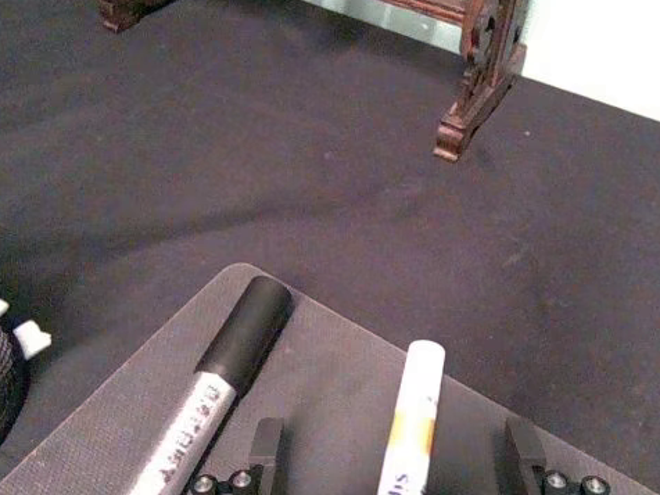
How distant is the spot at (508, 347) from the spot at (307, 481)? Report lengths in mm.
~94 millimetres.
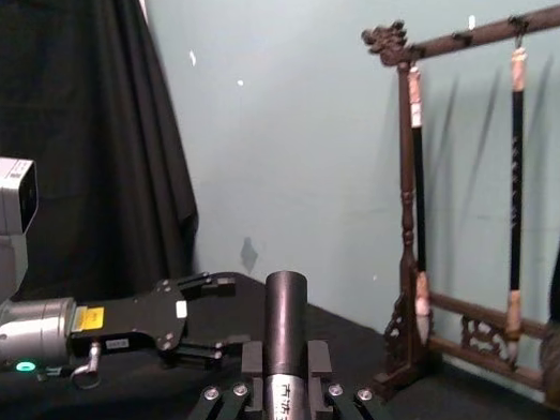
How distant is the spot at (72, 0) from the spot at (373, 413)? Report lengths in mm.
~1024 millimetres.
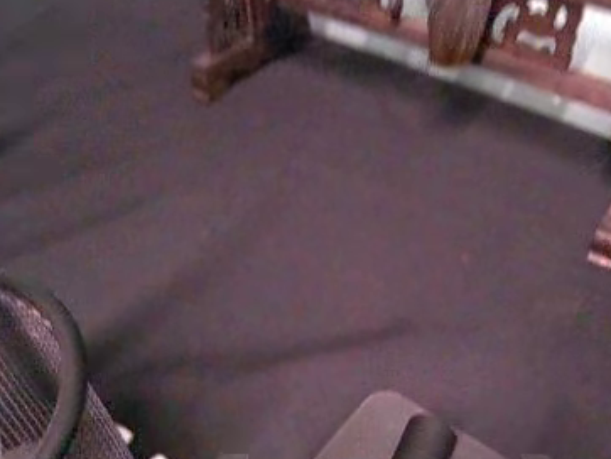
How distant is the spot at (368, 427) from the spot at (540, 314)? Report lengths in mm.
~93 millimetres.
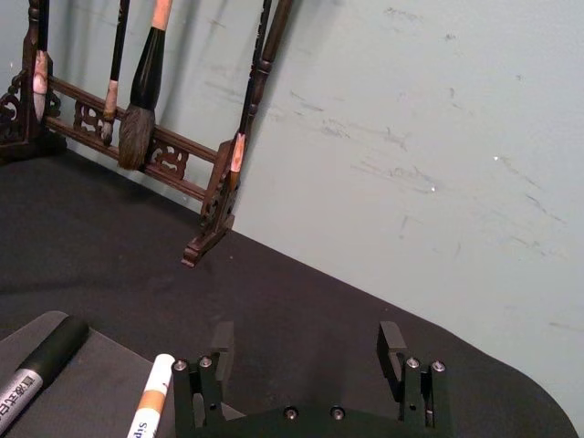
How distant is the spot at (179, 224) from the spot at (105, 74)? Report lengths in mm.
~205 millimetres.
